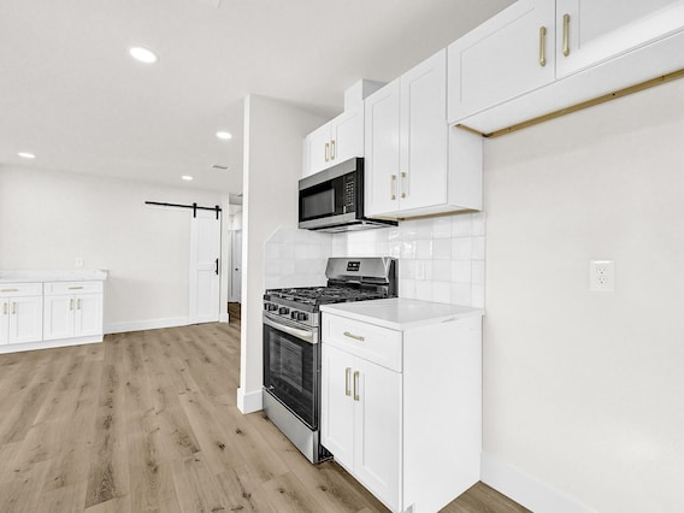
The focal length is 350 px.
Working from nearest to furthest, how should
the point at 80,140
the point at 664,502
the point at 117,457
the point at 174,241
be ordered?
the point at 664,502 → the point at 117,457 → the point at 80,140 → the point at 174,241

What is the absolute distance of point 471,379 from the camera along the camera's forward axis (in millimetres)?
1810

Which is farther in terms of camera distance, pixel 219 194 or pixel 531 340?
pixel 219 194

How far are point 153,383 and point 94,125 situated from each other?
2545 millimetres

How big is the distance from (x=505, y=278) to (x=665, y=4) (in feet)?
3.81

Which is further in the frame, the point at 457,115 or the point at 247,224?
the point at 247,224

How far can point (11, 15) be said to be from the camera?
1848 mm

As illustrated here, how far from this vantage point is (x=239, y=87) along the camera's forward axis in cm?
263

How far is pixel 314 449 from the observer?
2018 millimetres

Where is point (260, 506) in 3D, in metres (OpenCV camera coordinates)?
(-0.39, 1.20, 1.67)

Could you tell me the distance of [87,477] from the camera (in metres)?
1.88

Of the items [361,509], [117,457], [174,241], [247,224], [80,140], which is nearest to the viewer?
[361,509]

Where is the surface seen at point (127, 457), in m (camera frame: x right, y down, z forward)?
(-1.28, 1.20, 2.08)

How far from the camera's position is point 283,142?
2.88 m

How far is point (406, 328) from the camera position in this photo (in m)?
1.48

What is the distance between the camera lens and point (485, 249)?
1.90m

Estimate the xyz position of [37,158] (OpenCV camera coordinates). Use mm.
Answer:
(-3879, -1253, 4460)

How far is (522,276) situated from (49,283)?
17.8 ft

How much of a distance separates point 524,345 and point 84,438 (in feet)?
9.02

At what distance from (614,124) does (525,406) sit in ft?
4.33

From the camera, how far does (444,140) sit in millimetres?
1742

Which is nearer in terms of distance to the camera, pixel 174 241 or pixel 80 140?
pixel 80 140

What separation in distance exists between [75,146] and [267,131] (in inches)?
107
